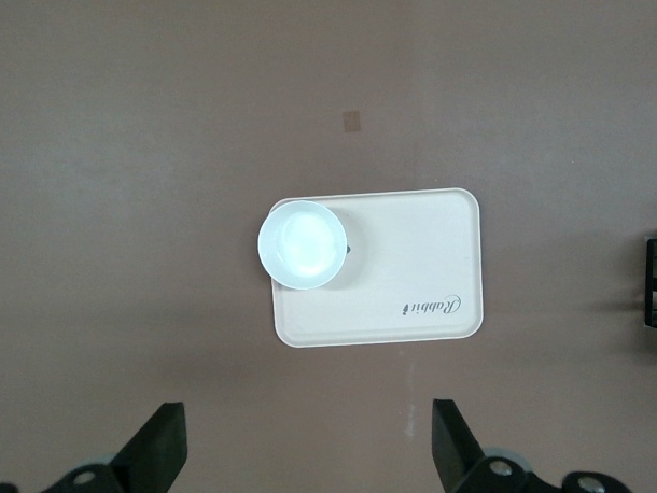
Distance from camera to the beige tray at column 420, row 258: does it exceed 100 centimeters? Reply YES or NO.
NO
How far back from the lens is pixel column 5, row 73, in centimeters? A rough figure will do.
62
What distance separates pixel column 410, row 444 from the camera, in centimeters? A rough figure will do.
62
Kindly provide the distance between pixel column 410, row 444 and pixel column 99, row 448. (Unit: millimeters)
478
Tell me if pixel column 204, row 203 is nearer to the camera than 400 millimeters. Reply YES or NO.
NO
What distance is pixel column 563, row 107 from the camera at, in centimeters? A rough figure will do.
59
